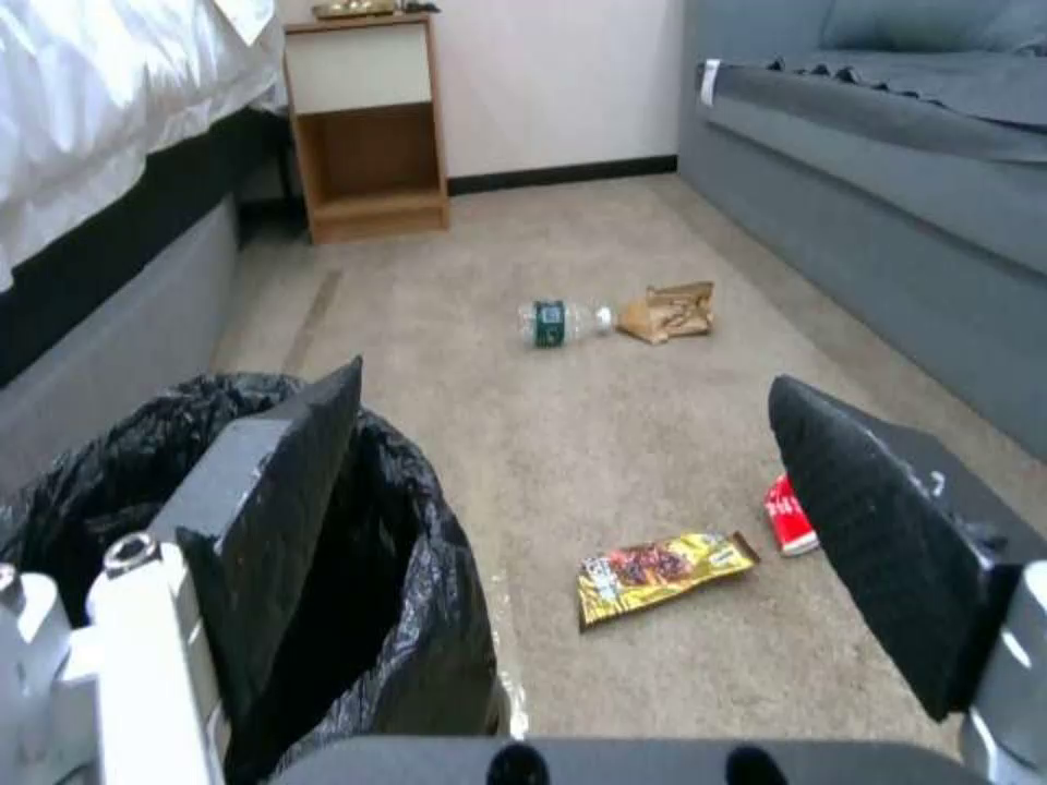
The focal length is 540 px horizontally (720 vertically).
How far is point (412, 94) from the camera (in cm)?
144.5
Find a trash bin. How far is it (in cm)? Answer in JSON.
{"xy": [398, 683], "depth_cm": 19.7}
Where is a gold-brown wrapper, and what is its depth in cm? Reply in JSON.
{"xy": [623, 581], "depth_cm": 58.3}
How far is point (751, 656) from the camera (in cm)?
52.4
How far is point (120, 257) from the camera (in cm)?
78.8
